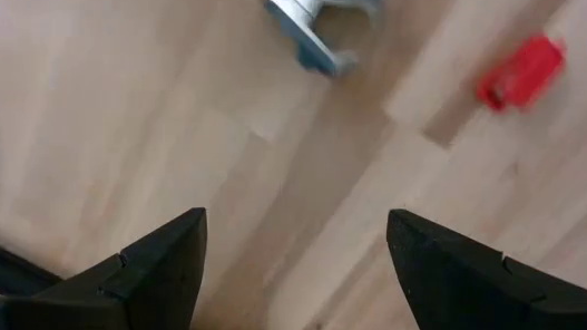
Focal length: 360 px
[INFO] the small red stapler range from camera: 16.9 cm
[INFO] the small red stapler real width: 2.3 cm
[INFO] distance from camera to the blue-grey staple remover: 17.2 cm
